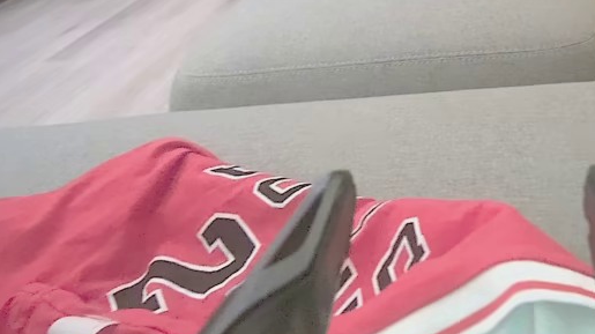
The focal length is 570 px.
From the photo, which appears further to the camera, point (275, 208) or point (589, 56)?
point (589, 56)

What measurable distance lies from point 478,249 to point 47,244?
26.3cm

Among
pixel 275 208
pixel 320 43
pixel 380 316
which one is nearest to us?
pixel 380 316

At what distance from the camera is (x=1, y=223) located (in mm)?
381

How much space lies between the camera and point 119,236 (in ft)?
1.113

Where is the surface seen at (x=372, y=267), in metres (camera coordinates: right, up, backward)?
(0.034, -0.046, -0.265)

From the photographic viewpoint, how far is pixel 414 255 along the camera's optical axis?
0.815 ft

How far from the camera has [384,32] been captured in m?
0.662

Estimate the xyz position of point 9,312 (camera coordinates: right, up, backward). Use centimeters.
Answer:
(-13.8, -7.2, -33.1)

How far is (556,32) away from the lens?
0.590m

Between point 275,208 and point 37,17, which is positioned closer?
point 275,208

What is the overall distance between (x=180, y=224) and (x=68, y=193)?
8.5cm

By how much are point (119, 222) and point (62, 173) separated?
175mm

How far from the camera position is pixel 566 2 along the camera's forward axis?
63.0 cm

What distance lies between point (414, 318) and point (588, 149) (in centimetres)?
21.2

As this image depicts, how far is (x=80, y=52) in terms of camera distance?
2039 mm

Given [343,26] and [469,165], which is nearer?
[469,165]

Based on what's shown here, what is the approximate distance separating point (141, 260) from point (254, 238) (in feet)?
0.217

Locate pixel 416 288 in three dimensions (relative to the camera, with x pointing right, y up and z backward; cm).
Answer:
(4.0, -4.2, -19.4)

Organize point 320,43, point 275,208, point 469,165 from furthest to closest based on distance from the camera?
1. point 320,43
2. point 469,165
3. point 275,208

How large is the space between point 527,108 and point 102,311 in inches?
11.71

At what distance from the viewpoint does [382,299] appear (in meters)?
0.198

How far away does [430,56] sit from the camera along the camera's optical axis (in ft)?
2.038
